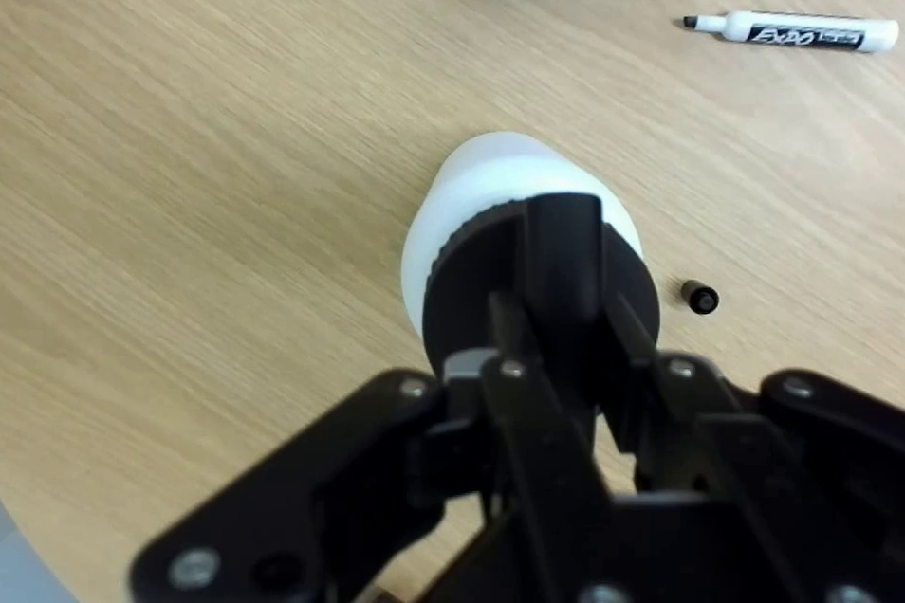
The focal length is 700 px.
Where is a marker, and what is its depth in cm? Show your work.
Position in the image: (798, 32)
Edges: (683, 21), (898, 38)
Apparent size = √((898 - 683)² + (38 - 21)²) = 216 px
True size ≈ 11.9 cm
Distance from the camera = focal length × true size / apparent size = 700 × 11.9 / 216 = 38.6 cm
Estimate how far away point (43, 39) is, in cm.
44.4
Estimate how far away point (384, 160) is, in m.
0.45
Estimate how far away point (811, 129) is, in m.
0.43
